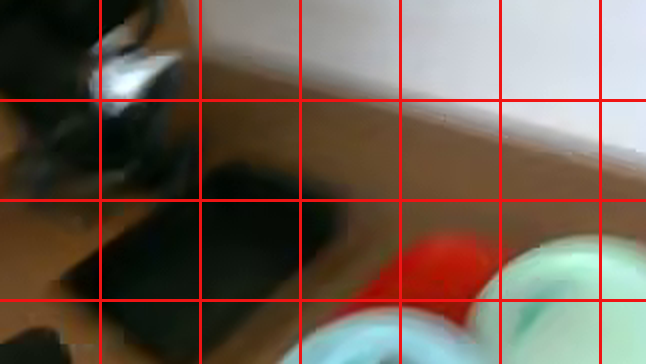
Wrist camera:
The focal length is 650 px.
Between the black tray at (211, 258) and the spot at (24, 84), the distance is 14.7 inches.
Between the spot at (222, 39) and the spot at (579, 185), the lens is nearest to the spot at (579, 185).
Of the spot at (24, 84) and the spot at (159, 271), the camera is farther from the spot at (159, 271).
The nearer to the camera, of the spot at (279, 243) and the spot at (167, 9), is the spot at (279, 243).
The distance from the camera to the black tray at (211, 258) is 29.0 inches.
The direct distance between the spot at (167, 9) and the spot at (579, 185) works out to 28.8 inches.
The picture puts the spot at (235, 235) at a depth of 29.9 inches.
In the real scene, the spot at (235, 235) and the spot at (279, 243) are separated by 2.3 inches, point to point.
